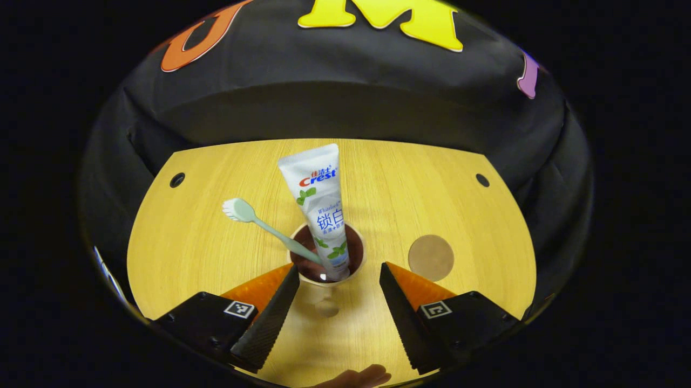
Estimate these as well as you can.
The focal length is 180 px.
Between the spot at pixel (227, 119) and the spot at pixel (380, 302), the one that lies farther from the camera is the spot at pixel (227, 119).
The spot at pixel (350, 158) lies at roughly 341 mm from the camera.
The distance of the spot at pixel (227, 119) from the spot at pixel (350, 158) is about 310 mm.
